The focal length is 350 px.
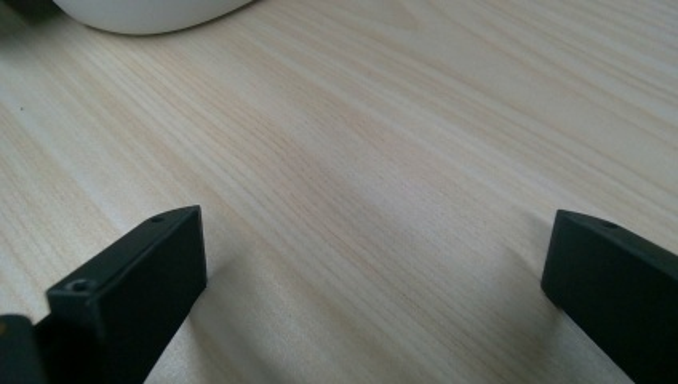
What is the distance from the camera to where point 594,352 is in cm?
9.0

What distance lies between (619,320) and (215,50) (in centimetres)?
14.8

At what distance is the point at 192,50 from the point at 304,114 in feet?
0.18

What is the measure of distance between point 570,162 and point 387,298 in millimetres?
77

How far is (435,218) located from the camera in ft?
0.35

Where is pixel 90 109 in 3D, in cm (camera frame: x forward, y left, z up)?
(12.3, 8.8, 2.9)

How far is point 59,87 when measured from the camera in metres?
0.13

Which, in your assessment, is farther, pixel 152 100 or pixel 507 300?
pixel 152 100

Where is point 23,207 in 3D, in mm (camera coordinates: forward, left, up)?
(106, 97, -5)

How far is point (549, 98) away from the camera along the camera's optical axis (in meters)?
0.13

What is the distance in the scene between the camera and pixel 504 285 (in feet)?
0.32

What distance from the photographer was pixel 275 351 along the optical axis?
0.295ft

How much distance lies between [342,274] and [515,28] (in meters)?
0.12

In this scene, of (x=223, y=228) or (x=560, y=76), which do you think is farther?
(x=560, y=76)

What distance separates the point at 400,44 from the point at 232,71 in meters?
0.07

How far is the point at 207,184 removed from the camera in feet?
0.36

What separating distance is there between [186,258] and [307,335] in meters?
0.04

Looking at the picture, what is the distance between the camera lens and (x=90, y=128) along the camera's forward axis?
11.9 centimetres

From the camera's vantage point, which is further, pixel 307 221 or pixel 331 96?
pixel 331 96

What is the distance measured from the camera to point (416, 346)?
9.1cm

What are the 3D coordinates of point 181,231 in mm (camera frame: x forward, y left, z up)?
(72, 33, -8)
